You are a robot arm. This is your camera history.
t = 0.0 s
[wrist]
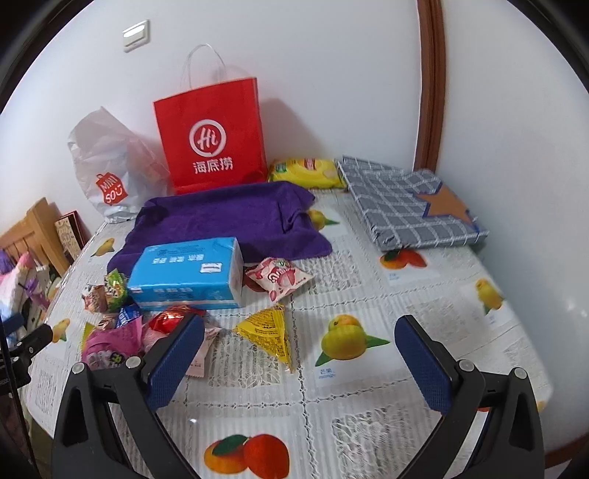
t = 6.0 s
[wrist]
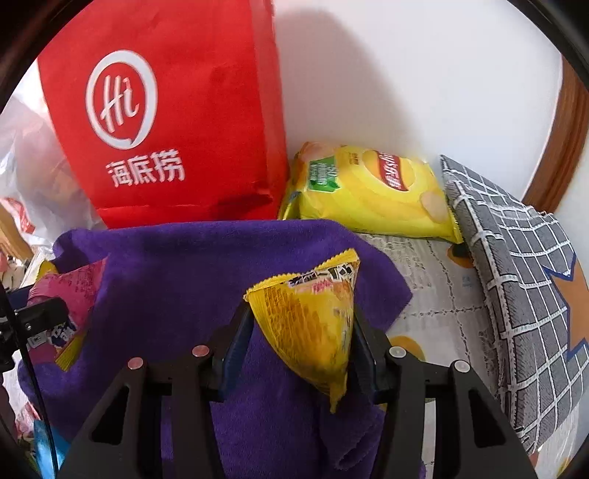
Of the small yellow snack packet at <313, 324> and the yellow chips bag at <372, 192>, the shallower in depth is the small yellow snack packet.
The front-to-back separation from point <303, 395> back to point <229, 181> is 0.034 m.
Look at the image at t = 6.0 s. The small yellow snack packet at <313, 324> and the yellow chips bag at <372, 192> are 0.148 m apart.
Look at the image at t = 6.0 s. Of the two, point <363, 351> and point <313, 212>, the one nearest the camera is point <363, 351>.
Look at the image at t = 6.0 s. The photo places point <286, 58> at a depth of 0.175 m.
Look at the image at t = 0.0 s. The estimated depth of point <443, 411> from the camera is 0.052 m.
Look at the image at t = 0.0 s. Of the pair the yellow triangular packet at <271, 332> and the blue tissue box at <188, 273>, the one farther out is the blue tissue box.
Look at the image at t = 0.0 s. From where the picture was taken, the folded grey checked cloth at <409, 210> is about 0.403 m away.
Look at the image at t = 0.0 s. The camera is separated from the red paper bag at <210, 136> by 0.402 m.
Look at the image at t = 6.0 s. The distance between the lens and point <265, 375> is 0.128 m.
